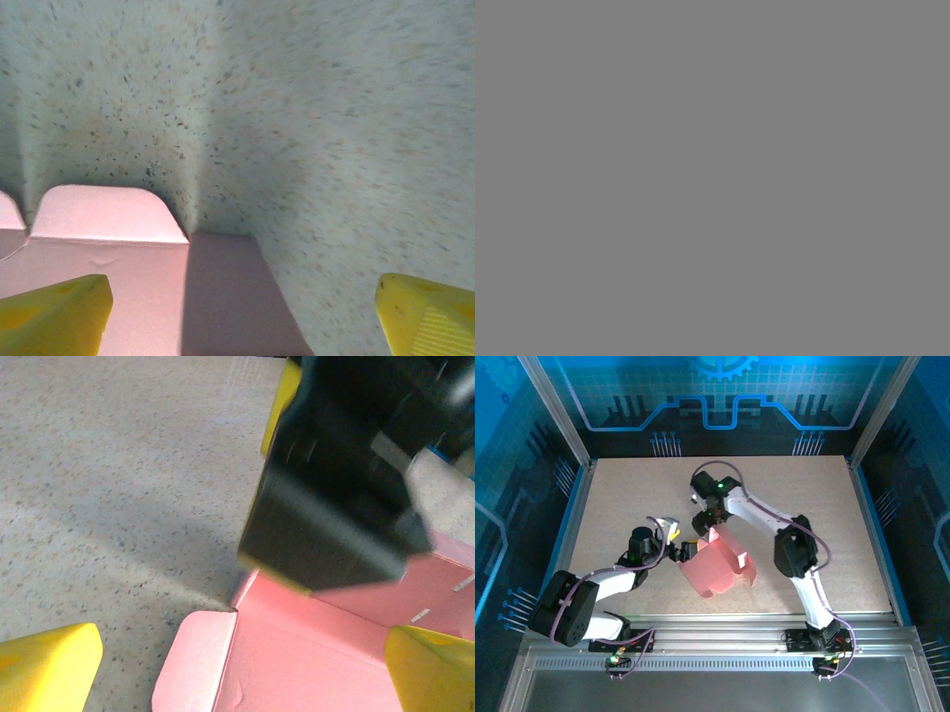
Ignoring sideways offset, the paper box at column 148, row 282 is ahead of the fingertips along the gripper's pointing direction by 71 millimeters.
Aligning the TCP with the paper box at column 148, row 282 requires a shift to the left.
